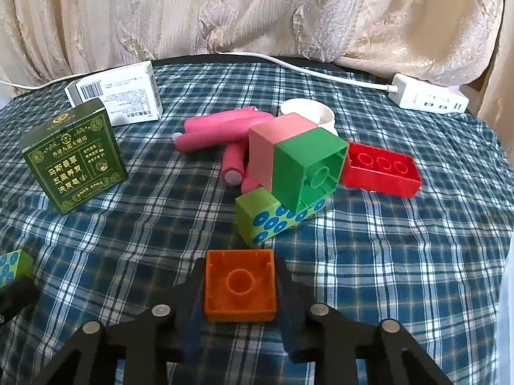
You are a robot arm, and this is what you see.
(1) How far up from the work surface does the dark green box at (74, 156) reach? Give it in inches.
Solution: 2.6
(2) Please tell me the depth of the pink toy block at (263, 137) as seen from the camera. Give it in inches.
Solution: 4.2
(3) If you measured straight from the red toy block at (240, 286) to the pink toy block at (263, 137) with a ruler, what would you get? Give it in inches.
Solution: 2.7
